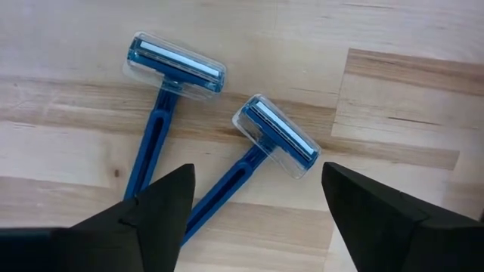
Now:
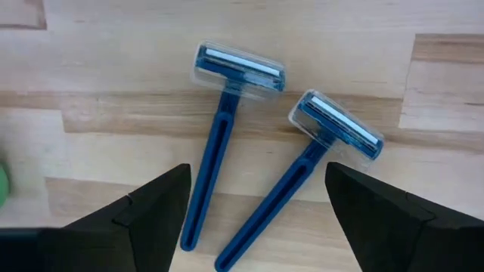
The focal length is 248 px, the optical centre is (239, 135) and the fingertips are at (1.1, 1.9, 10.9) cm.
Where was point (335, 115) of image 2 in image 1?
[277, 122]
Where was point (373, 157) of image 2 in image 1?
[307, 167]
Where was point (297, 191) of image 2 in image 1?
[234, 194]
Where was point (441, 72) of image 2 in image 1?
[369, 87]
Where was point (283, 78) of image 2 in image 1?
[222, 79]
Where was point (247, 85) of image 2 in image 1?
[185, 84]
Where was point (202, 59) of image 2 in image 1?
[136, 52]
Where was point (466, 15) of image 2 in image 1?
[391, 37]
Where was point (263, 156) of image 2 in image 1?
[200, 157]
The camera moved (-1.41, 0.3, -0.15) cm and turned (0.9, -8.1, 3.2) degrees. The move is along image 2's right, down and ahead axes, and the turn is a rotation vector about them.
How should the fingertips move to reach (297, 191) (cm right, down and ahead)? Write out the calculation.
Match in image 1: (234, 194)
Lens distortion: small
With the camera's turn undone = (234, 194) rotated by (-0.9, 8.1, -3.2) degrees = (273, 198)
Disparity in x = 273 - 297 = -24 px
Pixels from centre = 273 - 239 = 34 px
Depth = (focal length * move right - pixels from centre * move ahead) / disparity = (248 * (-1.41) - 34 * (-0.15)) / (-24) = (-349.68 - (-5.1)) / (-24) = -344.58 / (-24) = 14.4 cm
Right of the camera = (x - centre x) * depth / focal length = (297 - 239) * 14.4 / 248 = 3.4 cm
Down from the camera = (y - centre y) * depth / focal length = (191 - 135) * 14.4 / 248 = 3.3 cm
Offset = (right, down, depth) - fingertips = (3.4, 3.3, 14.4) - (1.1, 1.9, 10.9) = (2.3, 1.4, 3.5) cm
Would closing now pinch that exact spot? no
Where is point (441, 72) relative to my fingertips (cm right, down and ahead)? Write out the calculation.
Match in image 1: (369, 87)
Lens distortion: small
With the camera's turn undone = (369, 87) rotated by (-0.9, 8.1, -3.2) degrees = (414, 78)
Disparity in x = 414 - 441 = -27 px
Pixels from centre = 414 - 239 = 175 px
Depth = (focal length * move right - pixels from centre * move ahead) / disparity = (248 * (-1.41) - 175 * (-0.15)) / (-27) = (-349.68 - (-26.25)) / (-27) = -323.43 / (-27) = 12.0 cm
Right of the camera = (x - centre x) * depth / focal length = (441 - 239) * 12.0 / 248 = 9.8 cm
Down from the camera = (y - centre y) * depth / focal length = (72 - 135) * 12.0 / 248 = -3.0 cm
Offset = (right, down, depth) - fingertips = (9.8, -3.0, 12.0) - (1.1, 1.9, 10.9) = (8.7, -4.9, 1.1) cm
Would closing now pinch that exact spot? no
